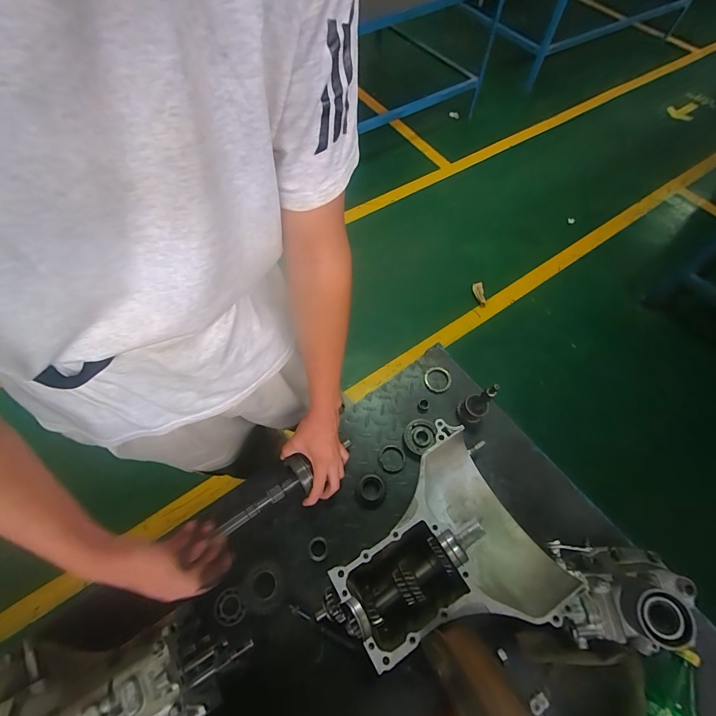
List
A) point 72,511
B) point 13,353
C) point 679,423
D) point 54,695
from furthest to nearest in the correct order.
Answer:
point 679,423
point 54,695
point 72,511
point 13,353

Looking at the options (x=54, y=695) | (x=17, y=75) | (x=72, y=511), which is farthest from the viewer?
(x=54, y=695)

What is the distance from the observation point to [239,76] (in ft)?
0.72

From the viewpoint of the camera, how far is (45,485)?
1.166 ft

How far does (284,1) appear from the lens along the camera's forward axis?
0.686ft

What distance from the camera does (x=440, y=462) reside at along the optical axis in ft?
2.01

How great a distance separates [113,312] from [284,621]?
52.6 centimetres

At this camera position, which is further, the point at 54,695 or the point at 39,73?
the point at 54,695

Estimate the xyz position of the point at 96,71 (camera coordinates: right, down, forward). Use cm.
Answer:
(-14.0, -15.3, 18.1)

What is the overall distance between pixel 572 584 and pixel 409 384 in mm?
411

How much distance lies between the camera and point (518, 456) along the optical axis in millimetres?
665

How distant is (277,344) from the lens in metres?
0.51

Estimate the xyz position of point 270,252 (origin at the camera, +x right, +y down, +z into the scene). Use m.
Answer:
(-0.093, -0.111, 0.358)

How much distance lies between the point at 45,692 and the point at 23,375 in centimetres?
47.1

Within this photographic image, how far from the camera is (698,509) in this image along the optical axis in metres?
1.40

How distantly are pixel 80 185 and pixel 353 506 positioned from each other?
0.59 m

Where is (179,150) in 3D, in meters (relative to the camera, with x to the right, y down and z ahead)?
(-0.115, -0.134, 0.218)

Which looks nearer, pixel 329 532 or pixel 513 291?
pixel 329 532

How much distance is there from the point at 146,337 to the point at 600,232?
260.2cm

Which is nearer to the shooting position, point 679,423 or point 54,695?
point 54,695

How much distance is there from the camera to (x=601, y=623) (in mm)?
468

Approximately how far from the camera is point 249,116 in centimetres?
24.0
